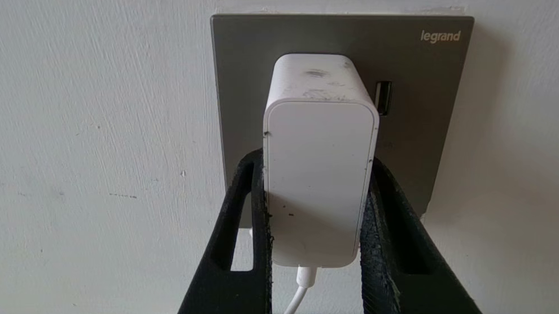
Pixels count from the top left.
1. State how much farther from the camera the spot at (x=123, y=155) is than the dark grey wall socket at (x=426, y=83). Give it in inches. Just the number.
1.2
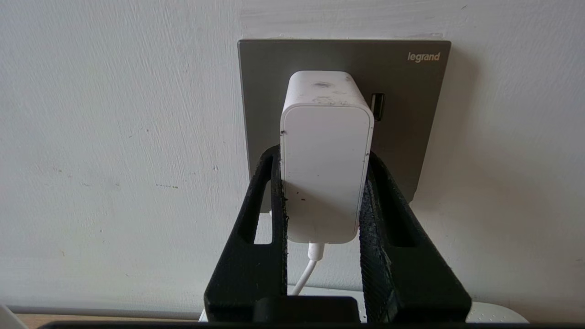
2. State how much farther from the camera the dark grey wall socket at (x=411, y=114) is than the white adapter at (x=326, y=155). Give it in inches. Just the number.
1.4
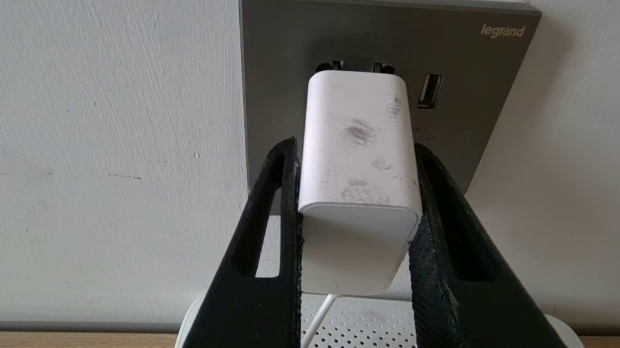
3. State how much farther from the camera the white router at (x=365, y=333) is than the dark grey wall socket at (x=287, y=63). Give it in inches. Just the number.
3.3
